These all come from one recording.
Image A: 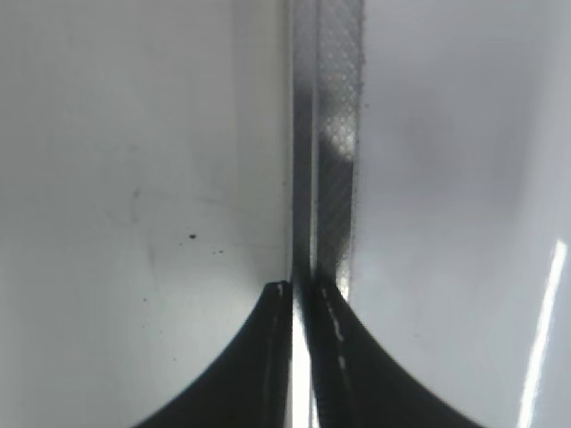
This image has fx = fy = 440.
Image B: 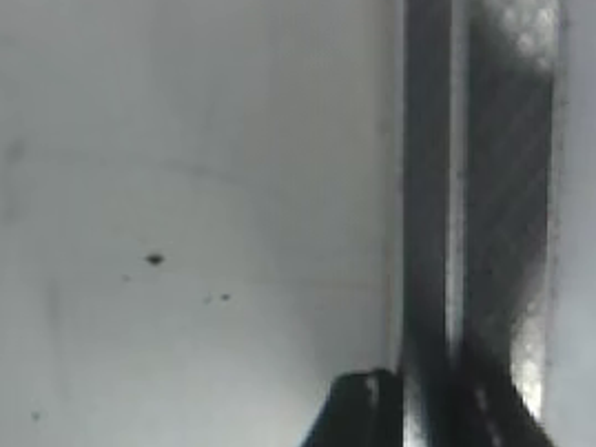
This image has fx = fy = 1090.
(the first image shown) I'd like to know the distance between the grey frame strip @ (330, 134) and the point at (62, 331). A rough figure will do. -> roughly 95 millimeters
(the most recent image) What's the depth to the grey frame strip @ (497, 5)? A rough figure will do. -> The camera is 108 millimeters from the grey frame strip @ (497, 5).
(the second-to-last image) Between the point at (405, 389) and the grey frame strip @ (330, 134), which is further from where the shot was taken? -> The grey frame strip @ (330, 134) is the more distant one.
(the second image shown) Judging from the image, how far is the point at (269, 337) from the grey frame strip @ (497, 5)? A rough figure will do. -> The distance is about 46 millimeters.
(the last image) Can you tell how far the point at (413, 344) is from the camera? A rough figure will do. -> It's 122 millimeters away.
